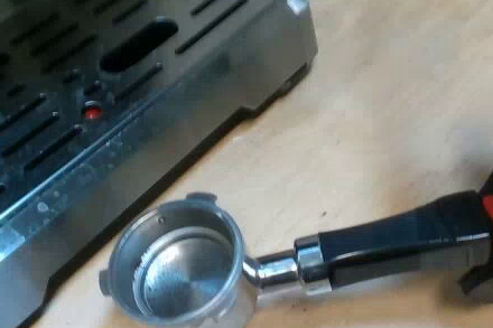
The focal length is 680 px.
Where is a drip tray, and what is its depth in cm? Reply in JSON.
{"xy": [46, 129], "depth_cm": 34.1}
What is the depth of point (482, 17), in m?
0.500
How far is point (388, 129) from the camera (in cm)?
42.5
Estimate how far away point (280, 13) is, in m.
0.408
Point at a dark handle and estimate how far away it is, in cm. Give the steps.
Pixel: (444, 235)
Endpoints: (326, 264), (491, 223)
Size in pixels = √((491 - 326)² + (264 - 223)²) = 170 px
Real size ≈ 7.0 cm
Depth = focal length × real size / size in pixels = 680 × 7.0 / 170 = 28.0 cm
